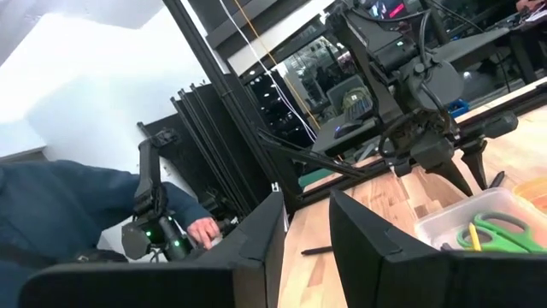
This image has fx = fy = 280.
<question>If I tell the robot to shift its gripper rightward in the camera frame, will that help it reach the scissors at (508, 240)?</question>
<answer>yes</answer>
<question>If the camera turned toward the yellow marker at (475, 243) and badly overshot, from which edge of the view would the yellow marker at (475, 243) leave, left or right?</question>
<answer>left</answer>
